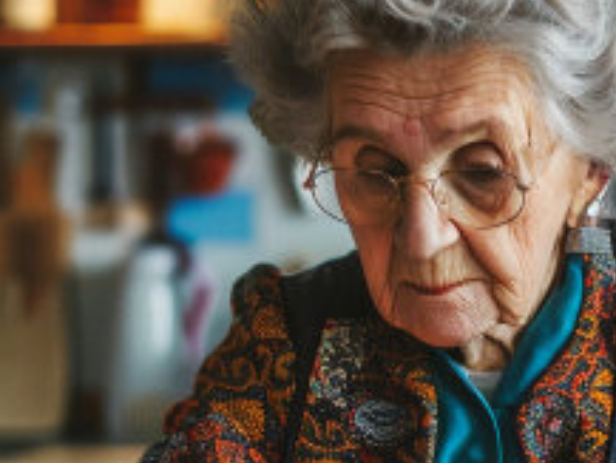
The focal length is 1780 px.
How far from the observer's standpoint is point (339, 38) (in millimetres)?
1635

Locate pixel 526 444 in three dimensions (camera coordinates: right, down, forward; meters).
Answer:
(0.21, 0.20, 1.69)

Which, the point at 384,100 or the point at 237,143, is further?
the point at 237,143

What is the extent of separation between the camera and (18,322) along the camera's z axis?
3.48 meters

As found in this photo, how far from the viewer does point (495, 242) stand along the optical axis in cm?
164

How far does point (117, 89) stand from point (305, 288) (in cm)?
179

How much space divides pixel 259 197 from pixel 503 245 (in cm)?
188

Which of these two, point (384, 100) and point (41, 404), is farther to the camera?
point (41, 404)

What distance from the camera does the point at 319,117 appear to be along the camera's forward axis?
5.79ft

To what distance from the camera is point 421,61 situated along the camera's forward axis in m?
1.62

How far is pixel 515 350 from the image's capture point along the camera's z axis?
5.74ft

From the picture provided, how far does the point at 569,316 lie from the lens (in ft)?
5.70

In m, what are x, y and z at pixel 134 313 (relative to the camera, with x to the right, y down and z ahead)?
(-0.32, 0.15, 3.38)

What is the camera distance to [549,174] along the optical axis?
5.54ft

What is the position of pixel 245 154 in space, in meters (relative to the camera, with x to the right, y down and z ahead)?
(-0.12, -0.15, 3.50)

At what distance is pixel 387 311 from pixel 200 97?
184cm

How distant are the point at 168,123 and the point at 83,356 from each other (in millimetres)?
481

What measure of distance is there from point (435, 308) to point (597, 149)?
9.2 inches

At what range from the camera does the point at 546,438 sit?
169cm

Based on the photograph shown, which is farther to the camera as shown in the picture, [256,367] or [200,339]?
[200,339]
